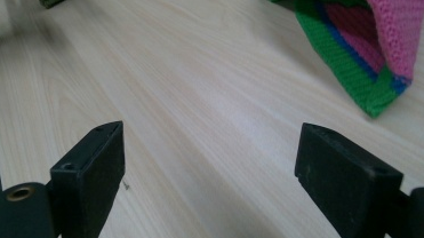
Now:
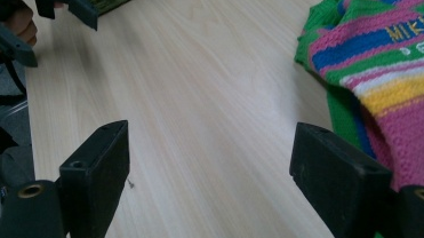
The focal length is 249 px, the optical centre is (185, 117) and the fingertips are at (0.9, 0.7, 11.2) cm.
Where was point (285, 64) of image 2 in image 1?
[251, 2]
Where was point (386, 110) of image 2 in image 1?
out of view
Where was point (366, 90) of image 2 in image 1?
out of view
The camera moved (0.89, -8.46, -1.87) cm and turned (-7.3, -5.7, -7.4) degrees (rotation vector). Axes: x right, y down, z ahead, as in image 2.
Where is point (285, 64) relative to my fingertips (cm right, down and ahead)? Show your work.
Match in image 1: (251, 2)
Lens distortion: small
Without the rotation = (251, 2) rotated by (7.3, 5.7, 7.4) degrees = (302, -32)
Disparity in y = -32 - 64 = -96 px
Pixels from centre = -32 - 117 = -149 px
Depth = (focal length · move down - pixels from centre · move ahead) / disparity = (249 · (-8.46) - (-149) · (-1.87)) / (-96) = (-2106.54 - 278.63) / (-96) = -2385.17 / (-96) = 24.8 cm
Right of the camera = (x - centre x) · depth / focal length = (285 - 185) · 24.8 / 249 = 10.0 cm
Down from the camera = (y - centre y) · depth / focal length = (64 - 117) · 24.8 / 249 = -5.3 cm
From the fingertips = (right, down, depth) - fingertips = (10.0, -5.3, 24.8) - (0.9, 0.7, 11.2) = (9.1, -6.0, 13.6) cm
Between the fingers? no
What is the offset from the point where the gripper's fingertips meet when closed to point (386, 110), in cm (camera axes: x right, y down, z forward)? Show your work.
Match in image 1: out of view, so can't triangulate
Estimated depth ≈ 14.2 cm
Right of the camera = (x - centre x) · depth / focal length = (386 - 185) · 14.2 / 249 = 11.5 cm
Down from the camera = (y - centre y) · depth / focal length = (110 - 117) · 14.2 / 249 = -0.4 cm
From the fingertips = (right, down, depth) - fingertips = (11.5, -0.4, 14.2) - (0.9, 0.7, 11.2) = (10.6, -1.1, 3.0) cm
Between the fingers? no
